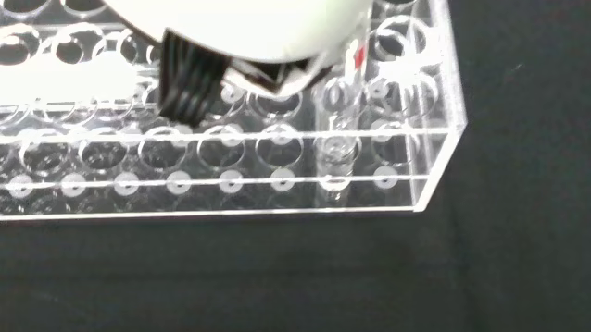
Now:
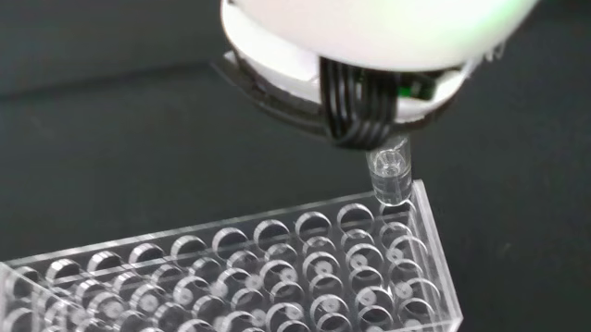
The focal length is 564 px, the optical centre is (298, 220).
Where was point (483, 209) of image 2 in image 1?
[490, 27]
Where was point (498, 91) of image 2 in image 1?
out of view
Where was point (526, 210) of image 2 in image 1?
[543, 32]
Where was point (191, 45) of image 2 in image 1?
out of view
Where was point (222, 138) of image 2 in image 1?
out of view
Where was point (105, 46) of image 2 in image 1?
out of view
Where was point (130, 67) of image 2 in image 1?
out of view
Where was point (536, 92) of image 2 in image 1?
out of view
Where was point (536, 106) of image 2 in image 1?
out of view
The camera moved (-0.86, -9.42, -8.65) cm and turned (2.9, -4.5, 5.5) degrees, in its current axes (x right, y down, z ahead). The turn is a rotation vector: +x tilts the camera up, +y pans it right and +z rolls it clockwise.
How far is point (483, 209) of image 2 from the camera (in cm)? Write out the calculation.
Same point in image 1: (490, 27)
Lens distortion: small
With the camera's turn undone = (490, 27) rotated by (-2.9, 4.5, -5.5) degrees = (519, 34)
Parallax in y = 34 - 209 = -175 px
Pixels from centre = 34 - 220 = -186 px
Depth = (focal length × move down - pixels from centre × move ahead) / parallax = (564 × (-9.42) - (-186) × (-8.65)) / (-175) = (-5312.88 - 1608.9) / (-175) = -6921.78 / (-175) = 39.6 cm
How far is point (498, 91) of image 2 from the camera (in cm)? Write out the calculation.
Same point in image 1: out of view, so can't triangulate
Depth by eye ≈ 43.7 cm
